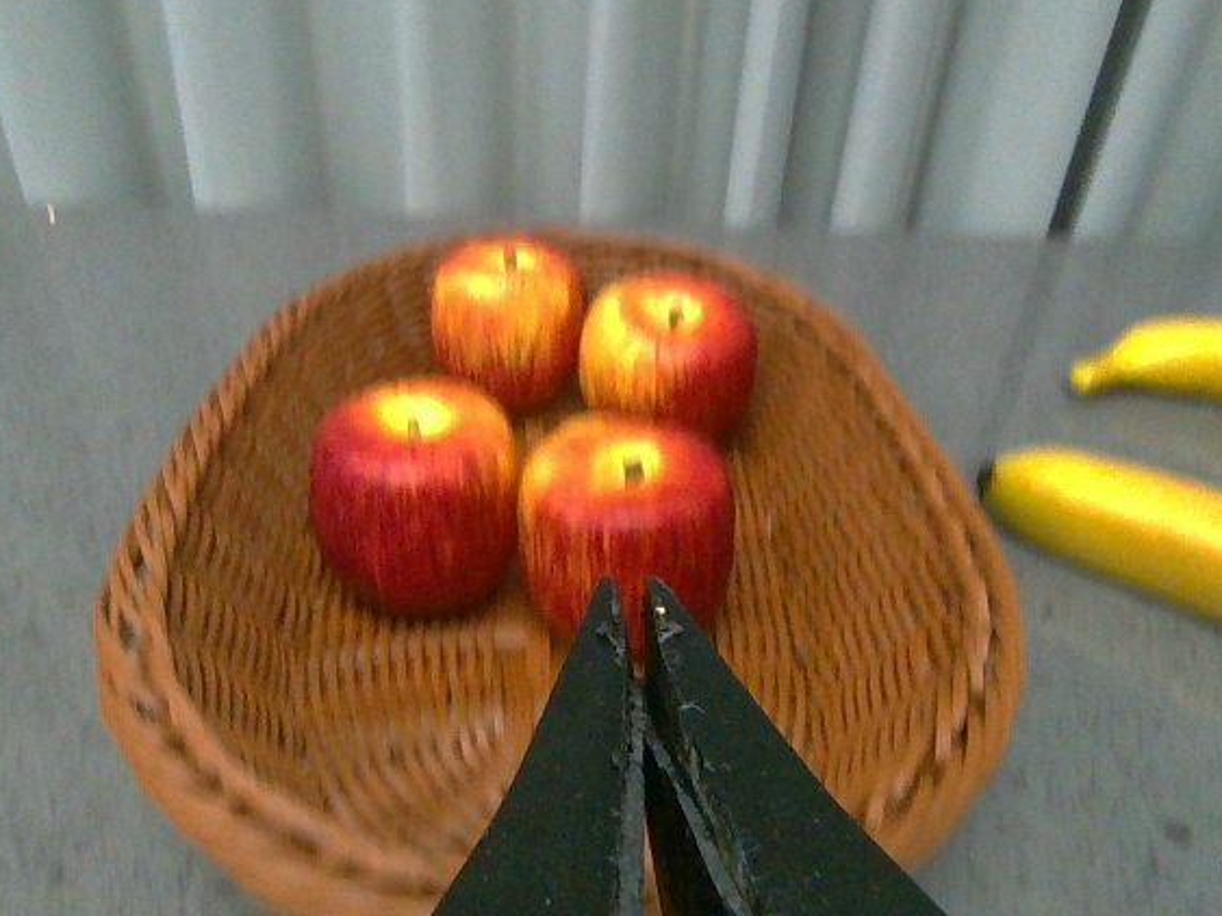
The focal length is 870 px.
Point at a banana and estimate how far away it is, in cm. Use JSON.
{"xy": [1134, 524], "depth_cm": 30.4}
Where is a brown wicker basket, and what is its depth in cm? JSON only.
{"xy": [333, 743], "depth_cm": 24.0}
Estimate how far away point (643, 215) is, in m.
0.672
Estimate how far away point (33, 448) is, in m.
0.385
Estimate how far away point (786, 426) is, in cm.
34.3
